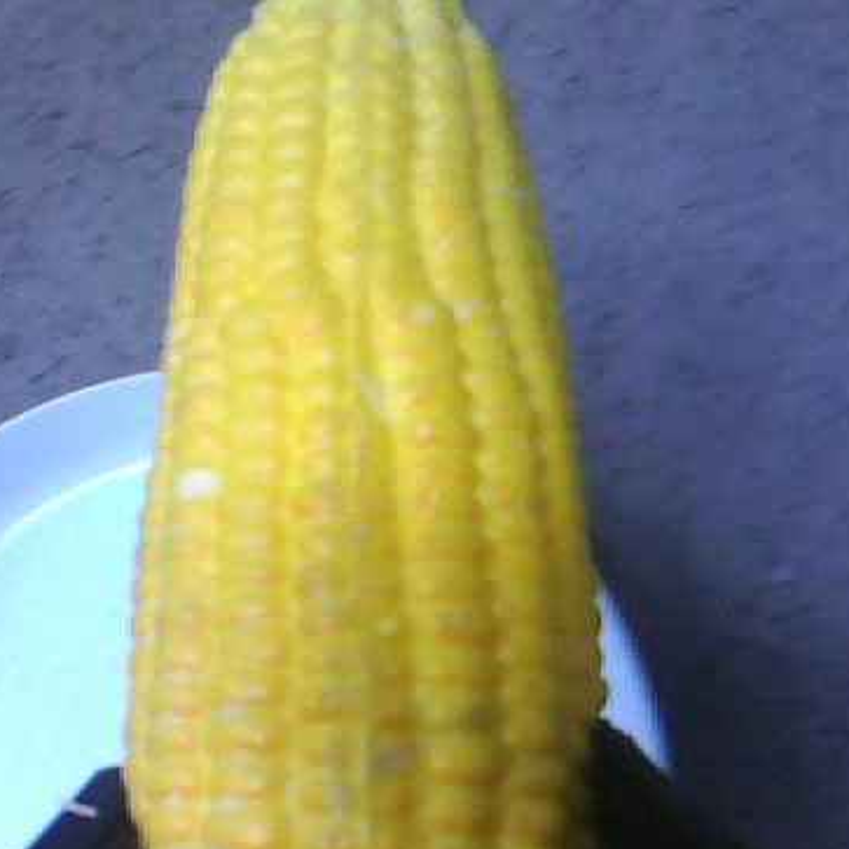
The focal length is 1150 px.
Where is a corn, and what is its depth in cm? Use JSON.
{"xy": [368, 691], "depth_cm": 8.9}
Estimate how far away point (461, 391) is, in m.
0.103
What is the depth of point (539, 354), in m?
0.113
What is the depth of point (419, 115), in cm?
12.1
